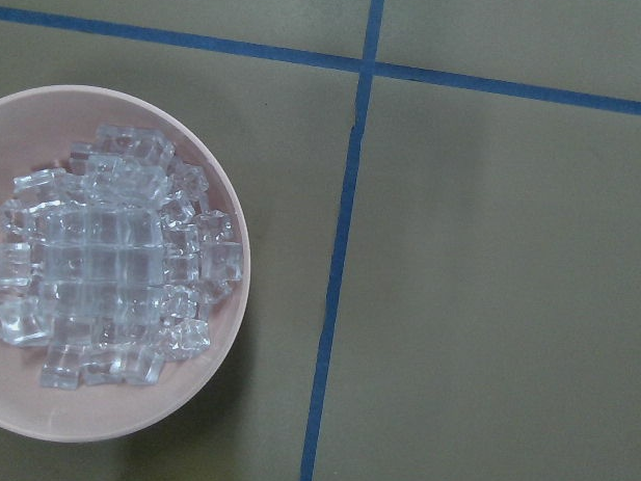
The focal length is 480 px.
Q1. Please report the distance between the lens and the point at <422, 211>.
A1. Looking through the camera, the point at <422, 211> is about 36.7 centimetres away.

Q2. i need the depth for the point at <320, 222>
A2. Measured from the camera, the point at <320, 222> is 36.7 centimetres away.

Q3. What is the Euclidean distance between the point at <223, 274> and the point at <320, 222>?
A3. The straight-line distance between the point at <223, 274> and the point at <320, 222> is 9.0 centimetres.

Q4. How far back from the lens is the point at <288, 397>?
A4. The distance between the camera and the point at <288, 397> comes out to 37.1 centimetres.

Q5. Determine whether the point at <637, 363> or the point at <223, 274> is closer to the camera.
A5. Checking the point at <637, 363> against the point at <223, 274>, the one with less depth is the point at <223, 274>.

